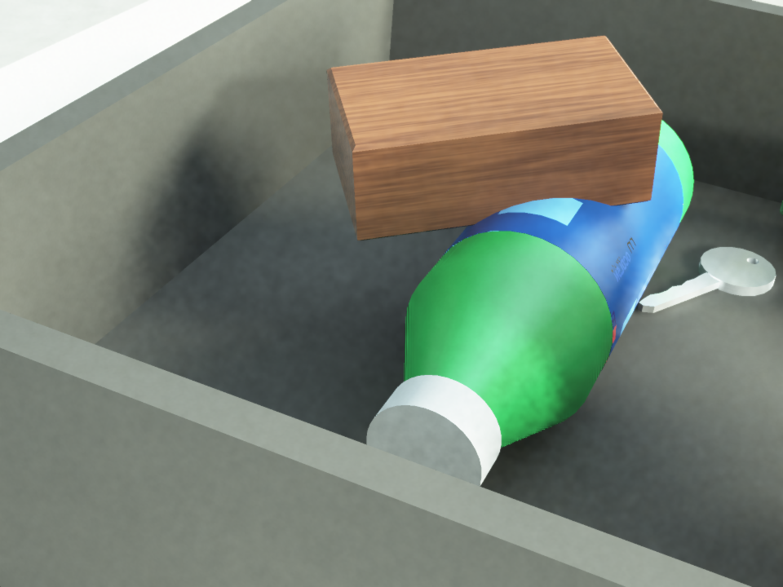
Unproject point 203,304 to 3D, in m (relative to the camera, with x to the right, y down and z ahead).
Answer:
(-0.060, 0.004, 0.370)

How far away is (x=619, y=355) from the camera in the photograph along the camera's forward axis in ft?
1.188

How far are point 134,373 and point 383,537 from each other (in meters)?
0.059

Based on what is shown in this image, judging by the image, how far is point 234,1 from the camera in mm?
601

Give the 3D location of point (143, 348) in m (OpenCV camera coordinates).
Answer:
(-0.074, 0.017, 0.349)

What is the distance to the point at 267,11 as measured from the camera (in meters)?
0.386

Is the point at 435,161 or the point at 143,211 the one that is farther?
the point at 143,211

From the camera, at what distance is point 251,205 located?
41.7 centimetres

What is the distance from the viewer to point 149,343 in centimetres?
35.1

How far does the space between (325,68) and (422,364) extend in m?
0.185

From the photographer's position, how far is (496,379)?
0.284 meters

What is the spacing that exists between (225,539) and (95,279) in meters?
0.134

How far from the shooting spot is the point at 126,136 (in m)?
0.332

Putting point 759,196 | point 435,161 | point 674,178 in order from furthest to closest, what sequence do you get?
point 759,196 > point 674,178 > point 435,161

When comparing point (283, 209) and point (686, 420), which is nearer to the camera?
point (686, 420)

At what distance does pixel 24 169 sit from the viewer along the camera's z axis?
0.295 meters
